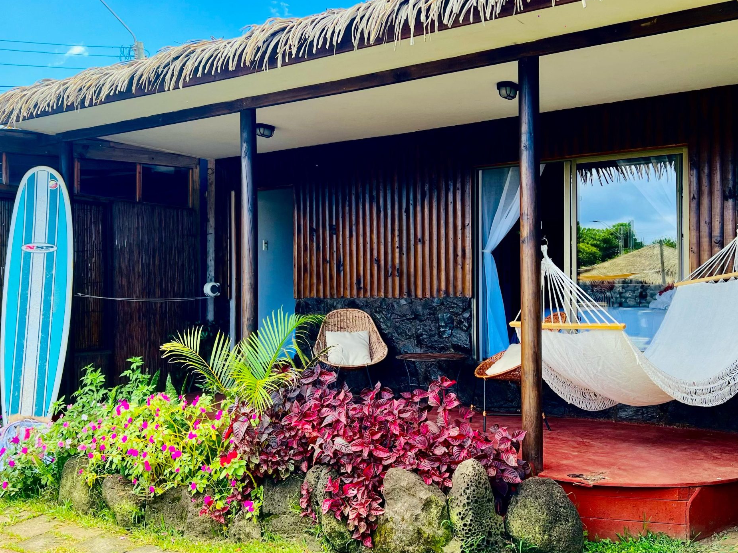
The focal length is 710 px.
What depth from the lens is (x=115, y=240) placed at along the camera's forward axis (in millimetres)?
5800

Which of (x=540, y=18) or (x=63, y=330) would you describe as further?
(x=63, y=330)

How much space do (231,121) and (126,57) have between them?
17.3 m

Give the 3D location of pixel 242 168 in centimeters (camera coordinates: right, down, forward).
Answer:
(-79, -67, 439)

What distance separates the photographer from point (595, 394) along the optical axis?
3.89 metres

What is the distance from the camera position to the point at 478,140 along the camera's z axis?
524cm

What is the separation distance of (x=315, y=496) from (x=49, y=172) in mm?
3369

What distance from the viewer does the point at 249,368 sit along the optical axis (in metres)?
3.59

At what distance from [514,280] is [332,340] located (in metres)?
1.56

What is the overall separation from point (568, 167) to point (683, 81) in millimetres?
946

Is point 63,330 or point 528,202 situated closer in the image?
point 528,202

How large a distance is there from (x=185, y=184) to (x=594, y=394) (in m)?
4.18

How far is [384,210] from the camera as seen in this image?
5.75 meters

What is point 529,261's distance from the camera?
3332mm

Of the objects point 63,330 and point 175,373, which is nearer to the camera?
point 63,330

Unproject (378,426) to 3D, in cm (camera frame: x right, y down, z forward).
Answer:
(4, 67, 318)

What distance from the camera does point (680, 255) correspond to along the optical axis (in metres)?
4.52

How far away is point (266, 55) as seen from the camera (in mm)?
3682

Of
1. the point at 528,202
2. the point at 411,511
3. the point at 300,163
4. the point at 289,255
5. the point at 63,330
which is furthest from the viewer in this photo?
the point at 289,255

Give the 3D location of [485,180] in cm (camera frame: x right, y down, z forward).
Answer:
(87, -72, 529)

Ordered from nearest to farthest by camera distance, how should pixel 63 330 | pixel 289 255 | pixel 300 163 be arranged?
pixel 63 330
pixel 300 163
pixel 289 255

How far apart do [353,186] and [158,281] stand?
1889mm

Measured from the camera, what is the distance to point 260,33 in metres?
3.70
